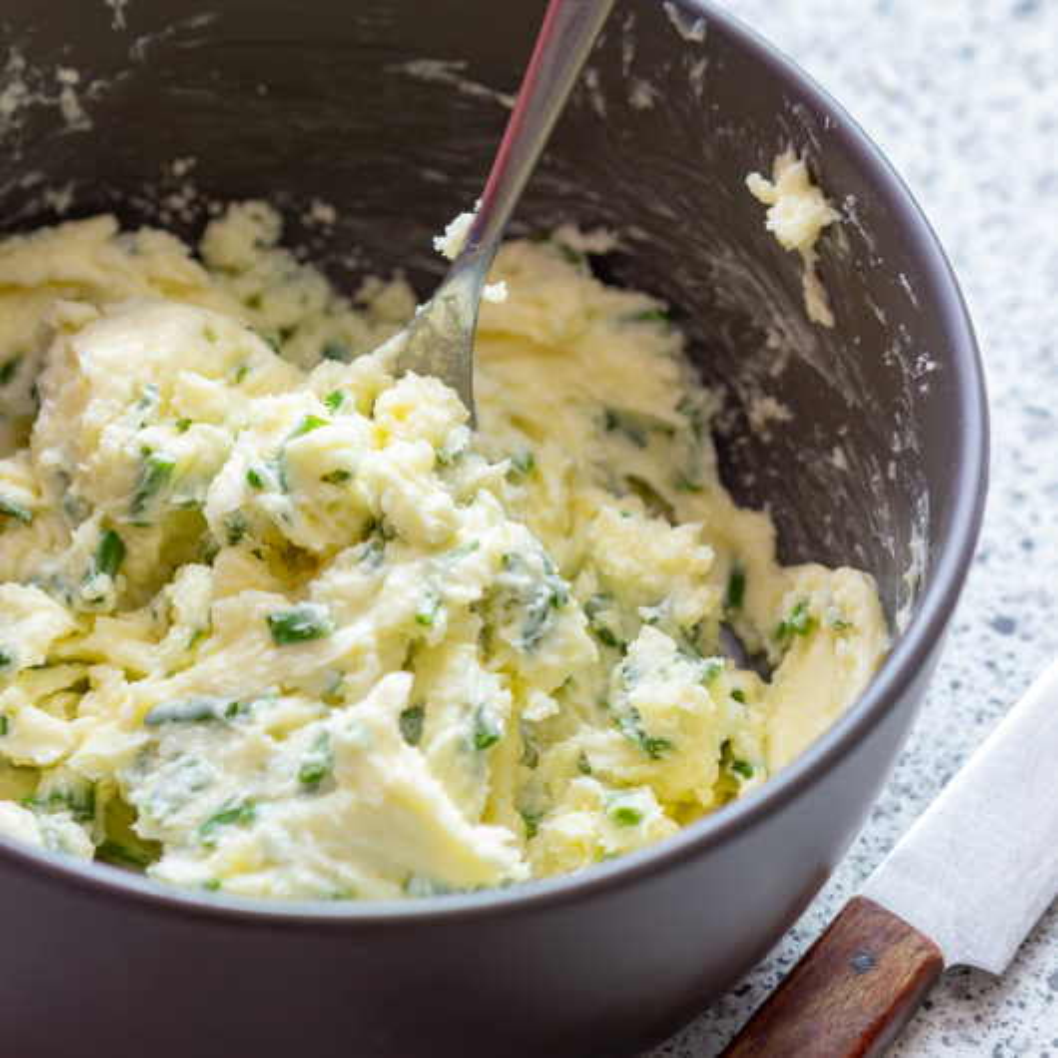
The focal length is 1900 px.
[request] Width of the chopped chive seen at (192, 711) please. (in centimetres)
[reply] 0.4cm.
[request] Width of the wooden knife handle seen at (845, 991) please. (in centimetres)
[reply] 2.1cm.
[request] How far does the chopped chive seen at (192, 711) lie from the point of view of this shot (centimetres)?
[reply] 31.6cm.
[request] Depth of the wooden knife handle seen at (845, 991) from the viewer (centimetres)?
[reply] 31.6cm.
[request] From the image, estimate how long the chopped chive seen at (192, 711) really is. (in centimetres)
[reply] 1.6cm.
